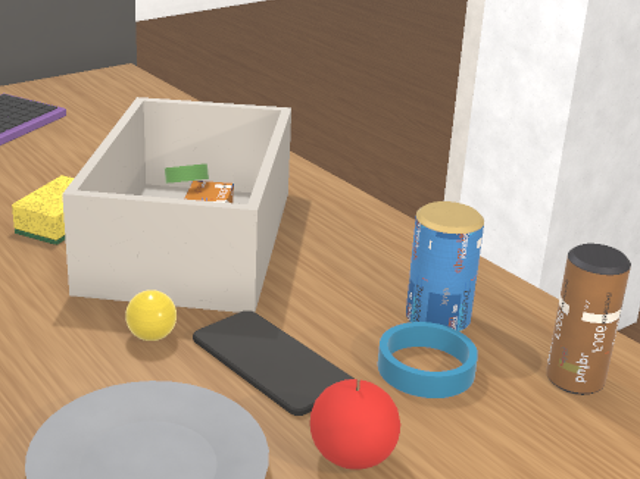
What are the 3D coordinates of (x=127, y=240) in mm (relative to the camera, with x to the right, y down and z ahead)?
(-197, 1, 993)

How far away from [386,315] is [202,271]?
197 millimetres

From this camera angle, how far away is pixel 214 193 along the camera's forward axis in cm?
119.6

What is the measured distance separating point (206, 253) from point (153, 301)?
83mm

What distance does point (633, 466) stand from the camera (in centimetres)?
84.5

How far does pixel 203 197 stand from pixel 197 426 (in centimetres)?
40.3

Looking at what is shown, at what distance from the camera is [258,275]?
3.351 ft

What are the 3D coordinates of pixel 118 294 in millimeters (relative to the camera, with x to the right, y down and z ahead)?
(-213, 59, 1024)

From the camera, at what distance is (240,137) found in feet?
4.074

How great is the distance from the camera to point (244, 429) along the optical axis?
0.831 m

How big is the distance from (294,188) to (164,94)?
41.8 cm

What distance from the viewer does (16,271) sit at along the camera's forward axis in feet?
3.511

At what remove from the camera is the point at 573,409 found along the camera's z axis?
35.83 inches

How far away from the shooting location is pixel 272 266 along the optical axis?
1111mm

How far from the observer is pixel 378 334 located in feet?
3.282

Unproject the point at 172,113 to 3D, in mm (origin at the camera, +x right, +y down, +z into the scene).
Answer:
(-187, -160, 1235)
